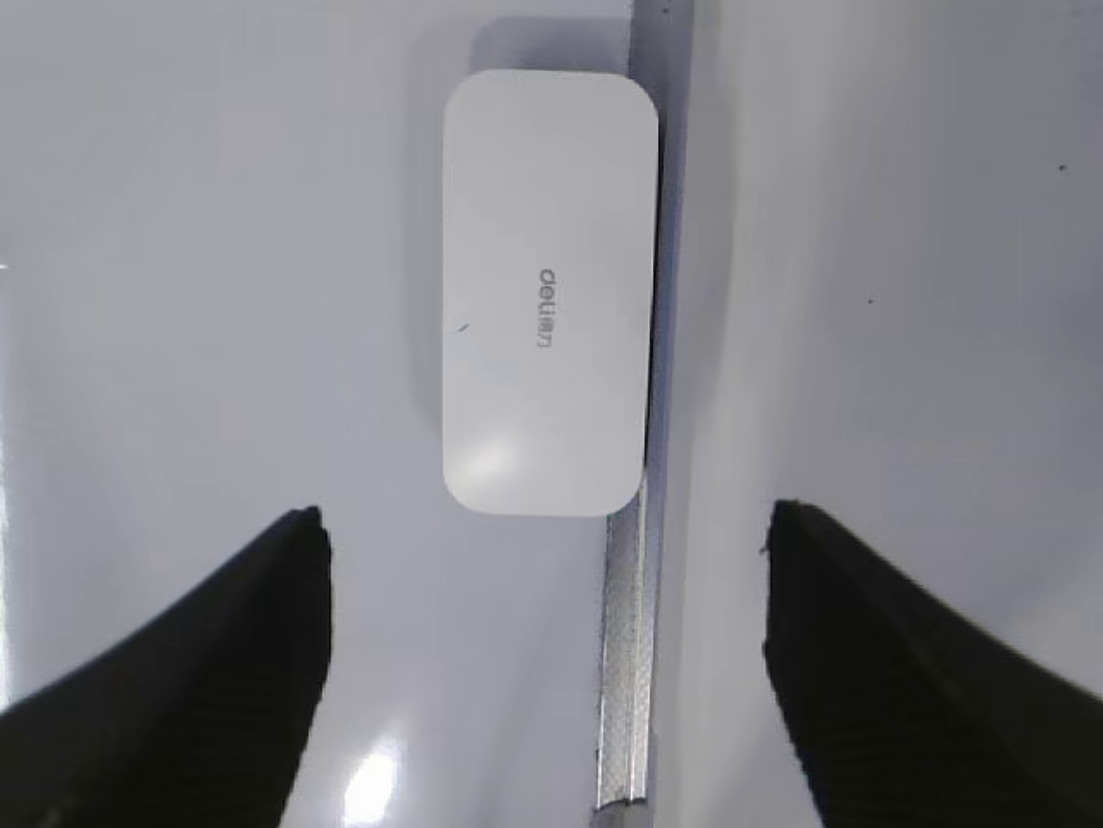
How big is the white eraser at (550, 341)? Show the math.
Real span ≈ 13.6 cm
Endpoints: (550, 73), (550, 514)
Span in pixels = 514 - 73 = 441 px
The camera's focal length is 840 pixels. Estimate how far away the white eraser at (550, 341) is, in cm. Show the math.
Distance from the camera = focal length · real span / span in pixels = 840 · 13.6 / 441 = 25.9 cm
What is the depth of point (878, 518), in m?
0.306
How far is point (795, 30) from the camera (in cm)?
27.8
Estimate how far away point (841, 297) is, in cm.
29.3
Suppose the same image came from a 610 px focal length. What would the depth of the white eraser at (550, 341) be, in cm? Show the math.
Distance from the camera = focal length · real span / span in pixels = 610 · 13.6 / 441 = 18.8 cm
